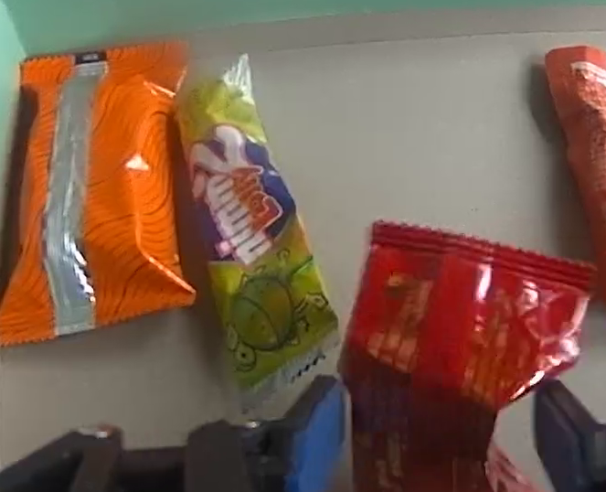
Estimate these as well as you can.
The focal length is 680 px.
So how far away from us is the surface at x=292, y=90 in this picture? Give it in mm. 260mm
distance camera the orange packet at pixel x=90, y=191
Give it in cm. 21.7cm
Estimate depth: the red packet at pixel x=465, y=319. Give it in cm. 14.5cm
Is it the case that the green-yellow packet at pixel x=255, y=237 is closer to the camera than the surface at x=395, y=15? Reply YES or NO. YES
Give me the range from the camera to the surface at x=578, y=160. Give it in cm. 23.3cm
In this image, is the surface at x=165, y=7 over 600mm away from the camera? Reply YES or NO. NO
